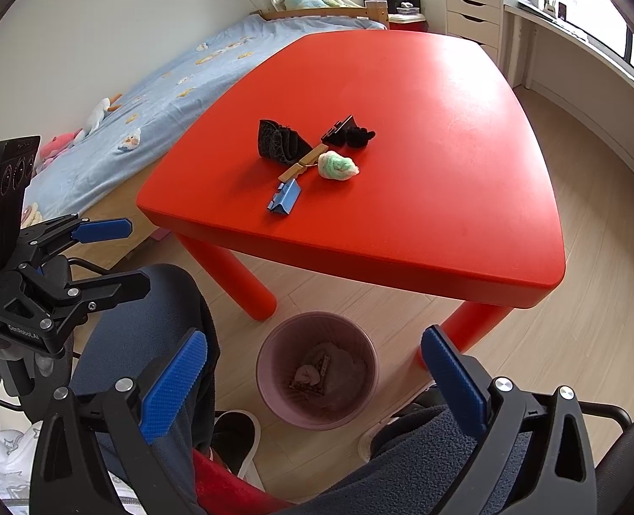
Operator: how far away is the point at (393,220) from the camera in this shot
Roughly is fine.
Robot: About 20 centimeters.
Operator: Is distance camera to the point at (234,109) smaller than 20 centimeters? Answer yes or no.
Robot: No.
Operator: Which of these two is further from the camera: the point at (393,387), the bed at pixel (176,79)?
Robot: The bed at pixel (176,79).
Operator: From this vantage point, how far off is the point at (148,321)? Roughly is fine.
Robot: About 24 centimeters.
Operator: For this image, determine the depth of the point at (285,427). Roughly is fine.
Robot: About 54 centimeters.
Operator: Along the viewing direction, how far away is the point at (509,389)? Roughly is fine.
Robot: About 6 centimeters.
